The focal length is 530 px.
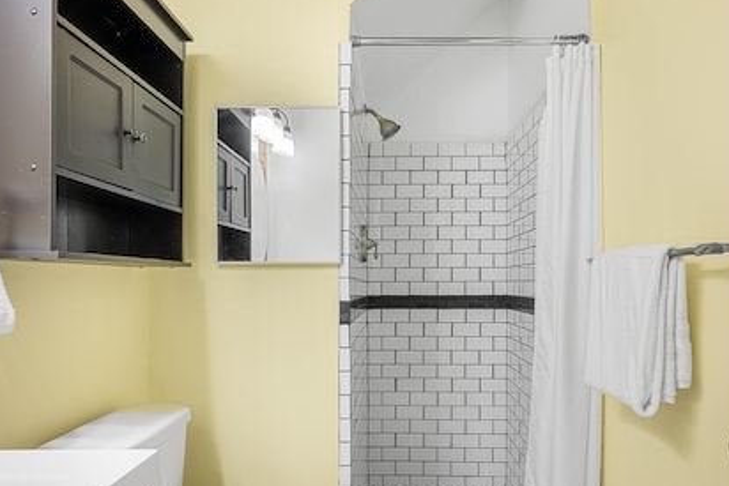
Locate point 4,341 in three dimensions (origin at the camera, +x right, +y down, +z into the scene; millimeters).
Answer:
(-854, 239, 1273)

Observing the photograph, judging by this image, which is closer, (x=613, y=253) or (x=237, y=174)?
(x=613, y=253)

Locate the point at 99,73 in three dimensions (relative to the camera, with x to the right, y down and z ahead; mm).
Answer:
(-665, -424, 1394)

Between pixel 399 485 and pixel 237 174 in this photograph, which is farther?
pixel 399 485

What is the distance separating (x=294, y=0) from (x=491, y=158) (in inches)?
54.2

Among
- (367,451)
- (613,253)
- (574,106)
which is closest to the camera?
(613,253)

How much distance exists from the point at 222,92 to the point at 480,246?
1560 millimetres

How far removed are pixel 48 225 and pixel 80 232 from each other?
46 centimetres

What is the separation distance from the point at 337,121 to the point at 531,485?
1.45 metres

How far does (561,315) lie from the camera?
168 cm

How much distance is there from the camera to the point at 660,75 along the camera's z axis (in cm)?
137

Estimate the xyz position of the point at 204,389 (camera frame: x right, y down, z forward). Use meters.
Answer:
(-0.58, 0.53, 1.90)

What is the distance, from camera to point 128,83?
1.53 metres

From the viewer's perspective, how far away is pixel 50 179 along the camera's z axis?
119cm

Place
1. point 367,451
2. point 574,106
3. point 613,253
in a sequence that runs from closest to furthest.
1. point 613,253
2. point 574,106
3. point 367,451

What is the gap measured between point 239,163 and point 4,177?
2.63ft

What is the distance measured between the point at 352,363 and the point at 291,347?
0.79ft

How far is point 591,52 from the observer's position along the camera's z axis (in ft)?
5.74

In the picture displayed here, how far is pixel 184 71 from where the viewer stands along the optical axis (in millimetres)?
1955

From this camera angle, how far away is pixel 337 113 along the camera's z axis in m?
1.90

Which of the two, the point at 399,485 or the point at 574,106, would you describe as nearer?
the point at 574,106

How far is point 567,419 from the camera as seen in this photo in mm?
1648

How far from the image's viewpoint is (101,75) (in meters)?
1.40
